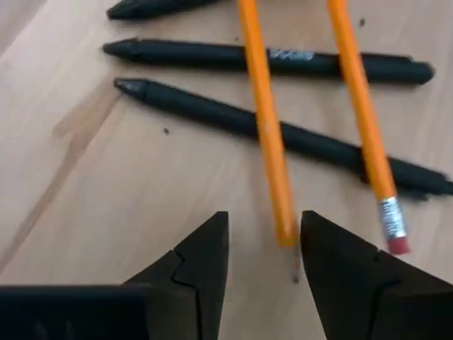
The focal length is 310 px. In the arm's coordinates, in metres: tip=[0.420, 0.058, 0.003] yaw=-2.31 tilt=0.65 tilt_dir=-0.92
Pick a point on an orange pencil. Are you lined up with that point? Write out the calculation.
Orange pencil: pixel (268, 126)
Going straight down, the gripper lands at: (263, 223)
Error right in the picture ≈ 0.000 m
Error up in the picture ≈ 0.033 m
Picture right, in the arm's axes = (cos(yaw), sin(yaw)) = (cos(-2.31), sin(-2.31)) = (-0.674, -0.739)
Picture up, in the arm's axes = (-sin(yaw), cos(yaw)) = (0.739, -0.674)
Move = error right × picture right + error up × picture up = 0.000 × (-0.674, -0.739) + 0.033 × (0.739, -0.674) = (0.024, -0.022) m
New position = tip + move = (0.420, 0.058) + (0.024, -0.022) = (0.444, 0.036) m
Length of the move = √(0.024² + (-0.022)²) = 0.033 m
Lined up (within 0.02 m)? 0.033 ≥ 0.02, so no
